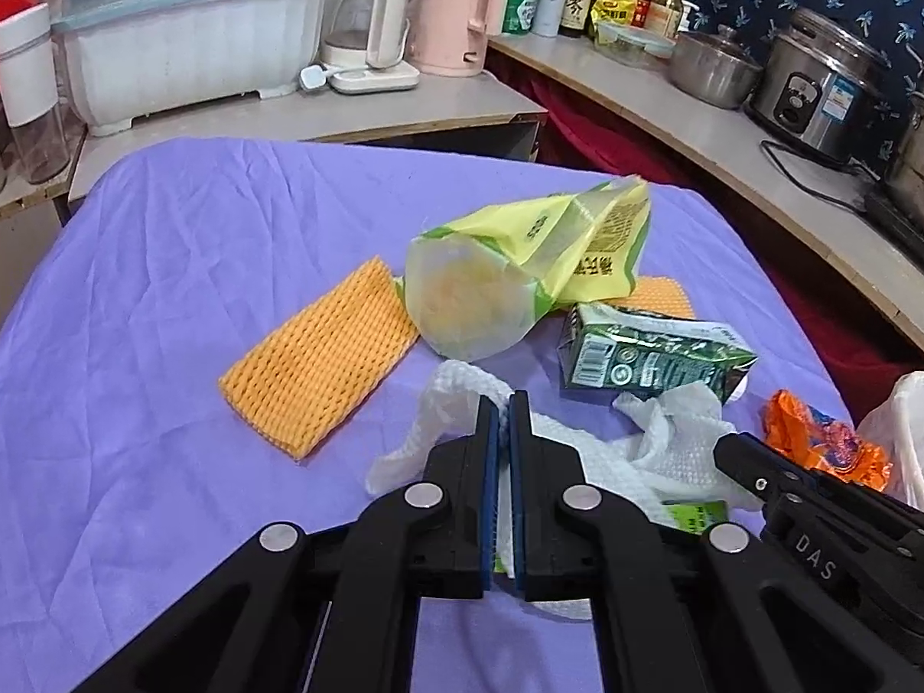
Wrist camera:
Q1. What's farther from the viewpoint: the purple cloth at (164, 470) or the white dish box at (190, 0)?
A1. The white dish box.

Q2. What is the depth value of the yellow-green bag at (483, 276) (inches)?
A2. 8.6 in.

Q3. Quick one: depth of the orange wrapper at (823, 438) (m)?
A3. 0.277 m.

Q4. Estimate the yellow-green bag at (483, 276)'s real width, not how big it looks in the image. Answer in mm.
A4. 52 mm.

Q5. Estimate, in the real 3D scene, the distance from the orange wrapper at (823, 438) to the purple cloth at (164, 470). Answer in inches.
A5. 16.5 in.

